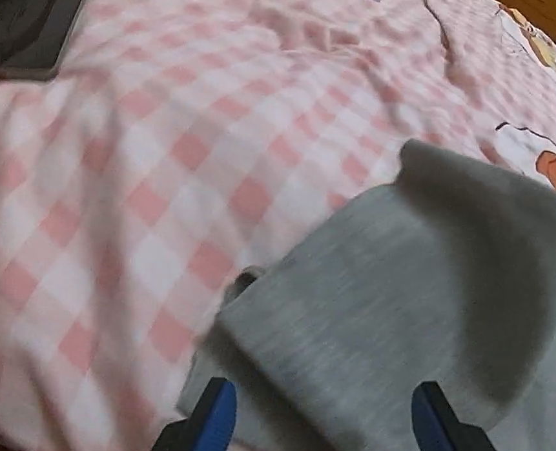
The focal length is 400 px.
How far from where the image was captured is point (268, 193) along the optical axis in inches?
7.08

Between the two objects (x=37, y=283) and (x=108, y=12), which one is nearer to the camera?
(x=37, y=283)

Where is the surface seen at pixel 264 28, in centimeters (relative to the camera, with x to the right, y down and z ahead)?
(-1.6, -17.6, 32.1)

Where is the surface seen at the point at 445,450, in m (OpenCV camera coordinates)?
(0.038, 0.051, 0.074)

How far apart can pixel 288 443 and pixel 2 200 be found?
0.535ft

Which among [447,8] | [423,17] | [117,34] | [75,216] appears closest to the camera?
[75,216]

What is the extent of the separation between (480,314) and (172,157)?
15.1 centimetres

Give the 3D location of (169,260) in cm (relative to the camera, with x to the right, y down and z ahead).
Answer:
(-4.4, 1.4, 15.7)

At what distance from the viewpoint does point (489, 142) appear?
0.314 m

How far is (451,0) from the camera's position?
67.0cm

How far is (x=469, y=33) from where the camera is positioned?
51.5 centimetres

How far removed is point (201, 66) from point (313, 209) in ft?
0.366

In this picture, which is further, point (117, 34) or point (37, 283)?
point (117, 34)

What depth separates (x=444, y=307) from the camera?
15.0 centimetres

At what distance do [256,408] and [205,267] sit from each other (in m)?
0.061

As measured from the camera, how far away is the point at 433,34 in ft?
1.439

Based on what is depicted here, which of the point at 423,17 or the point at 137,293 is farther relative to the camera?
the point at 423,17

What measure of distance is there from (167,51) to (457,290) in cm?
20.7

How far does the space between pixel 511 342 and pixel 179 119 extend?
17.9 centimetres

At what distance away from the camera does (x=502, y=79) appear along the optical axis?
1.480 ft

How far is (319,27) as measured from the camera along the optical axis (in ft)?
1.135

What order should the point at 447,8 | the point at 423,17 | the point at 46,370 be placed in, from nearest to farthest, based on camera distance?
the point at 46,370 < the point at 423,17 < the point at 447,8

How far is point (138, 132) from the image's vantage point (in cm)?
17.3
